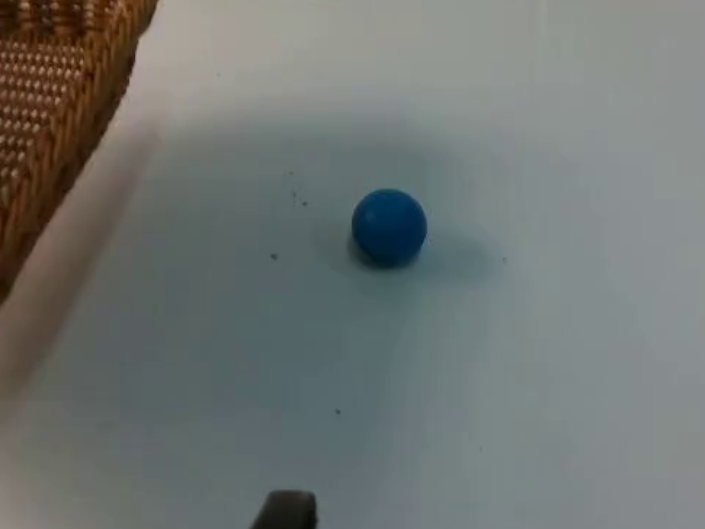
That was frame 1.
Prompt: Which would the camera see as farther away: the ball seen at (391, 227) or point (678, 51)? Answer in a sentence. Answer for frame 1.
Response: Point (678, 51) lies farther out.

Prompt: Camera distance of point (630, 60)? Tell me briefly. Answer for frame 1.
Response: Looks like 64.4 centimetres.

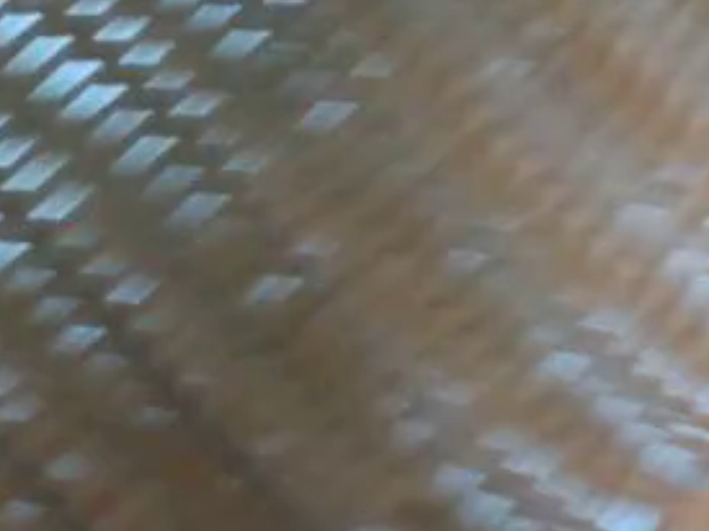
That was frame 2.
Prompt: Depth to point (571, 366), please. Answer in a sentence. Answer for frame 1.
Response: Its depth is about 45.7 centimetres.

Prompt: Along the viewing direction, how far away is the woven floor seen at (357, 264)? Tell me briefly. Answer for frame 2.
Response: Maybe 23.3 centimetres.

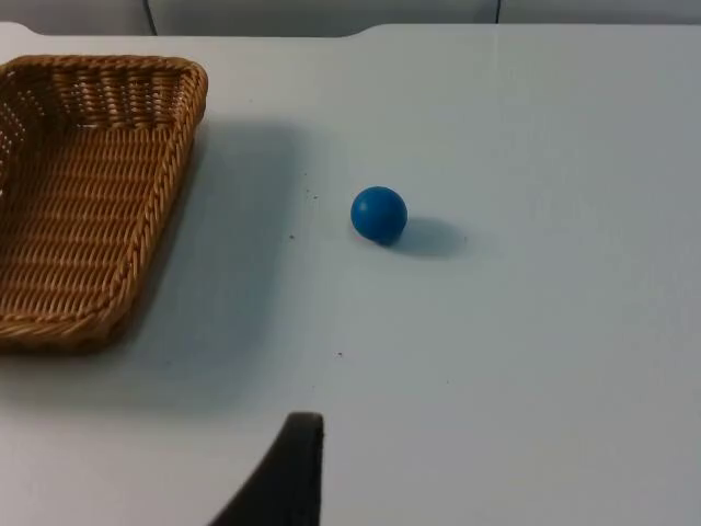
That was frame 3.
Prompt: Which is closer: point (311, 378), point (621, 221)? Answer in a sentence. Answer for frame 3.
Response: Point (311, 378) is the nearer one.

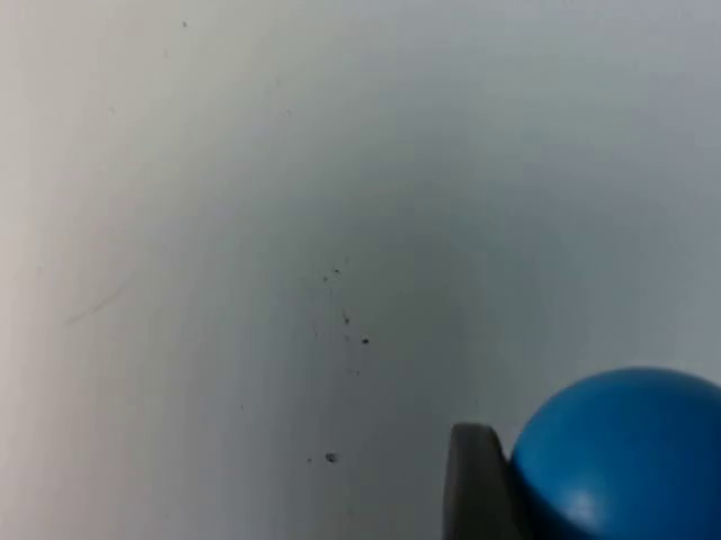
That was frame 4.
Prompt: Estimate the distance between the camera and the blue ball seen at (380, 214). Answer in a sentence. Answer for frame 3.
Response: It's 48.3 centimetres away.

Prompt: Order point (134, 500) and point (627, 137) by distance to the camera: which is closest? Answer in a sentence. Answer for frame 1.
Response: Point (134, 500) is closer to the camera.

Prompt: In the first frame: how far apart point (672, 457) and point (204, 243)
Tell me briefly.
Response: Around 28.4 centimetres.

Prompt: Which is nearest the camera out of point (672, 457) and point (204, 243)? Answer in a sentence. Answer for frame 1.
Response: Point (672, 457) is the nearer one.

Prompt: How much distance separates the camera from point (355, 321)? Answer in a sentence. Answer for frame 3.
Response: Its depth is about 46.3 centimetres.

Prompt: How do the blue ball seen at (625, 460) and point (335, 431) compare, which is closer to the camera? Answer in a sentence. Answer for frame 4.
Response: That would be the blue ball seen at (625, 460).

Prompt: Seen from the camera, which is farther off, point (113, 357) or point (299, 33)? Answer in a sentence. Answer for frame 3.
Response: My answer is point (299, 33).

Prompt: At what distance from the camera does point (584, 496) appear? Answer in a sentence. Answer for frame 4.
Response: The depth is 9.8 centimetres.

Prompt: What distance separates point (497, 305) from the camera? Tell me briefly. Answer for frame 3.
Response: 46.7 centimetres.

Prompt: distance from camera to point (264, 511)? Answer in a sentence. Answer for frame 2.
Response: That's 22.3 centimetres.

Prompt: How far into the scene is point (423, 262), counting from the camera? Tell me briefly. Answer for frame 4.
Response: 27.4 centimetres from the camera.

